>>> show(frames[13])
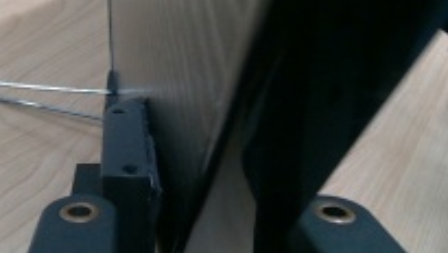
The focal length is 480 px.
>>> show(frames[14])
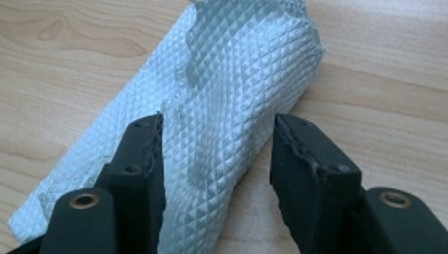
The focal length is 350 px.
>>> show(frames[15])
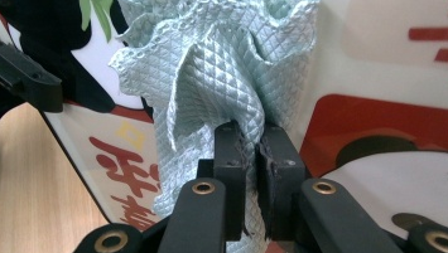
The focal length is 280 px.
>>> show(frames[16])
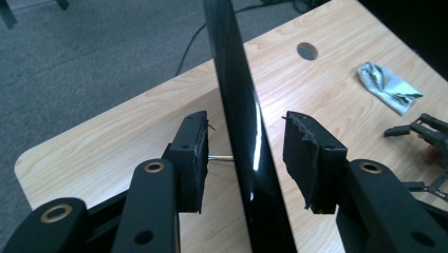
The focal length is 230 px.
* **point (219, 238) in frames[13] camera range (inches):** 2.8
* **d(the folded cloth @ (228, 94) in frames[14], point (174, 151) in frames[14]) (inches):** 0.9
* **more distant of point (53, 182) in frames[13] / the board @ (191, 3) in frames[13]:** point (53, 182) in frames[13]
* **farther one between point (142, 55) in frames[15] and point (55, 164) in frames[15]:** point (55, 164) in frames[15]
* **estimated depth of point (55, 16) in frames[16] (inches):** 45.9
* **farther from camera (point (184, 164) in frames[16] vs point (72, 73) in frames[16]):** point (72, 73) in frames[16]
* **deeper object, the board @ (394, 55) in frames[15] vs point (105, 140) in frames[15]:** point (105, 140) in frames[15]
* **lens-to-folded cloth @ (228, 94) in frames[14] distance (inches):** 3.7
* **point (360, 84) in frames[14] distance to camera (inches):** 5.6
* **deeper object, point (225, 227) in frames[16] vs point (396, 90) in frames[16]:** point (396, 90) in frames[16]
